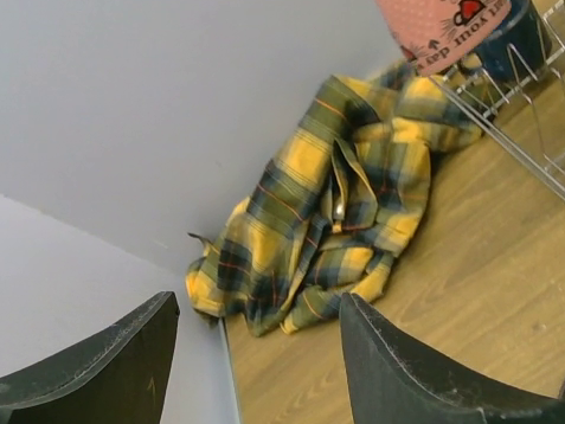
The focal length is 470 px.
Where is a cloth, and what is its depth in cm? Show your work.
Position in the image: (334, 209)
Endpoints: (247, 321), (434, 85)
Size in pixels = sqrt((434 - 247)**2 + (321 - 85)**2) = 301 px
Physical size ~ 39.0 cm
Distance from the camera = focal length * physical size / size in pixels = 470 * 39.0 / 301 = 60.9 cm
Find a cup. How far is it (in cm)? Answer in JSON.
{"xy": [520, 36], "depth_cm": 44.6}
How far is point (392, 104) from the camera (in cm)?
58.2
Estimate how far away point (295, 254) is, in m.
0.61
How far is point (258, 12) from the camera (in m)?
0.58
